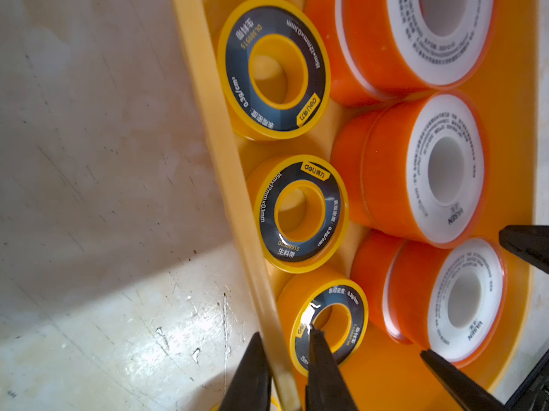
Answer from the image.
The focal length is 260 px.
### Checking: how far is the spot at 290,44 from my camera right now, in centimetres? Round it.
11 cm

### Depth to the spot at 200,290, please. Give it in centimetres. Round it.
13 cm

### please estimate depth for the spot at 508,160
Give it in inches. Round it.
6 in

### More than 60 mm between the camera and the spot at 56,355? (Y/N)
Y

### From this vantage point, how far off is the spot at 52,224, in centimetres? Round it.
10 cm

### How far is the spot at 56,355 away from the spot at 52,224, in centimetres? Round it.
5 cm

